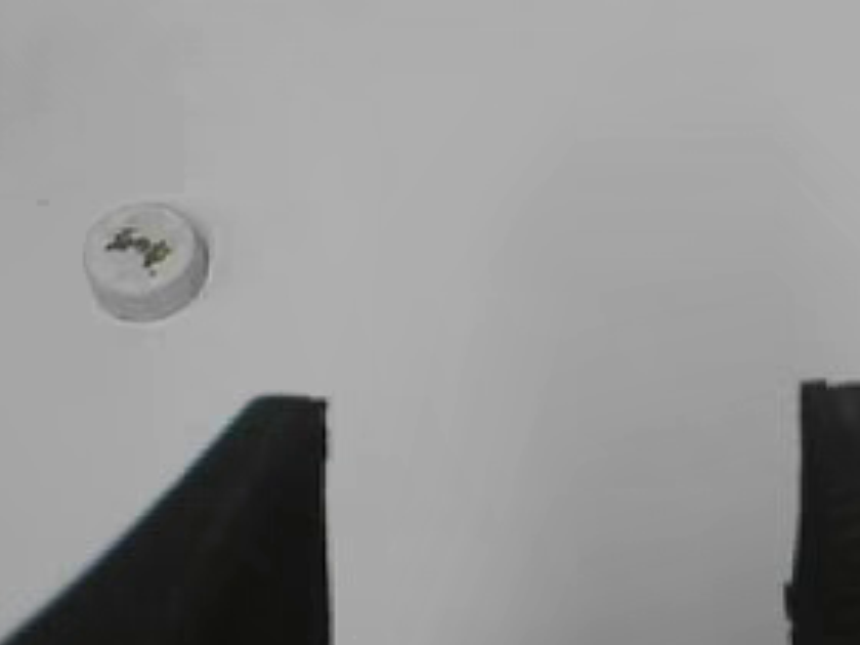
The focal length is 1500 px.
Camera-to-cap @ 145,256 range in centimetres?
Around 38.5 cm.

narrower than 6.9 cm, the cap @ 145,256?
Yes.

